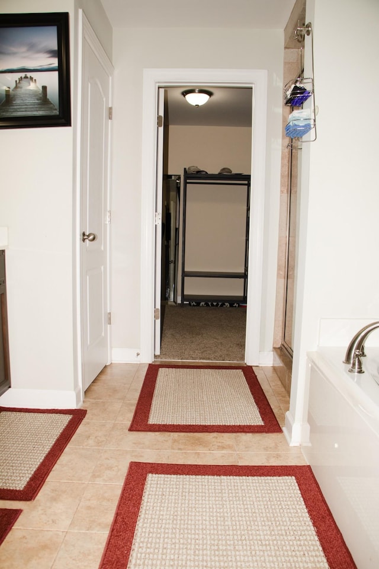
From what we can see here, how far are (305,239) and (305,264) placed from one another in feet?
0.38

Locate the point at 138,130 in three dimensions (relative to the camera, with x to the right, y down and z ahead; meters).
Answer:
(-0.38, -1.16, 2.93)

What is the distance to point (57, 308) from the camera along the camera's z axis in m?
2.21

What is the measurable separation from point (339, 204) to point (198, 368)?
1675mm

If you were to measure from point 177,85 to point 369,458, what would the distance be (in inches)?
107

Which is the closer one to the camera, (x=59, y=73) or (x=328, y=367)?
(x=328, y=367)

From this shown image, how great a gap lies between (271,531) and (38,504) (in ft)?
2.85

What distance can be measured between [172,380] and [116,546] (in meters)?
1.47

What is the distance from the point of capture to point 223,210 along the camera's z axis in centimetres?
577

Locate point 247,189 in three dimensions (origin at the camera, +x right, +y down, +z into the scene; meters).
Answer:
(0.85, -1.37, 5.67)

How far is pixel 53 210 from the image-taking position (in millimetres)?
2139

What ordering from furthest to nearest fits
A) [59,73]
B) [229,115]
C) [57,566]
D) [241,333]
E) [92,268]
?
1. [229,115]
2. [241,333]
3. [92,268]
4. [59,73]
5. [57,566]

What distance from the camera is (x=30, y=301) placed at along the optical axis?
7.25 feet

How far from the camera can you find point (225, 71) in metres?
2.84

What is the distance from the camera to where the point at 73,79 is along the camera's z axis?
2.10 meters

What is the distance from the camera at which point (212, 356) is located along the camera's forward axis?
3.28m

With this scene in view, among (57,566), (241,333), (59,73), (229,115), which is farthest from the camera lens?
(229,115)

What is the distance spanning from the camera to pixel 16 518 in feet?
4.60

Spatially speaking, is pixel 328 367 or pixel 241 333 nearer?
pixel 328 367

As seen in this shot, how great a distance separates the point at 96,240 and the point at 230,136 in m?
3.73

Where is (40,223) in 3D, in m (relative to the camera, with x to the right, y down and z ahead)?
(-0.82, -0.34, 2.15)

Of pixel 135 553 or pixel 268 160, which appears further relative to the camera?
pixel 268 160

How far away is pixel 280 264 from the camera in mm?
3010
